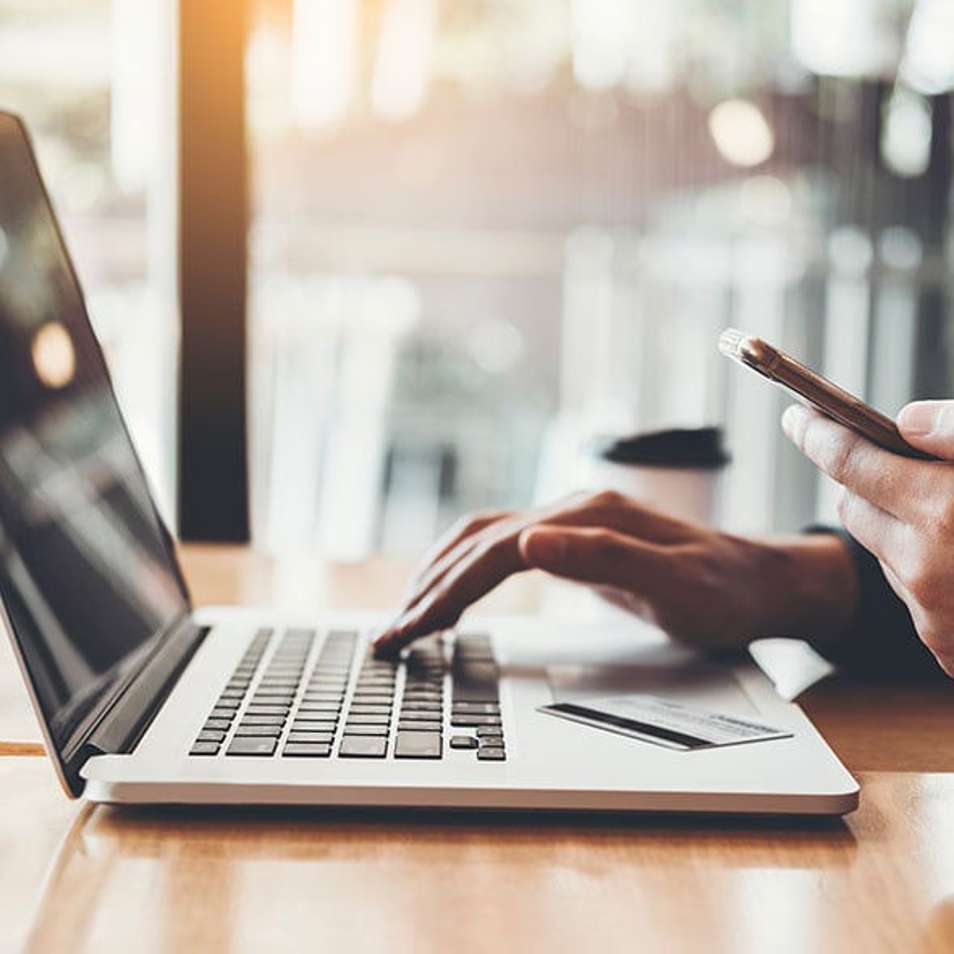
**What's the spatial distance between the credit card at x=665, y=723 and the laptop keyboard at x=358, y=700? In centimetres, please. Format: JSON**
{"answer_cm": 12.1}

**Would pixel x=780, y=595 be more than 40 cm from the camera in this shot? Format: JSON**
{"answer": true}

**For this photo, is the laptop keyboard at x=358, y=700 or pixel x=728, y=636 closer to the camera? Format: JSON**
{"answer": "laptop keyboard at x=358, y=700"}

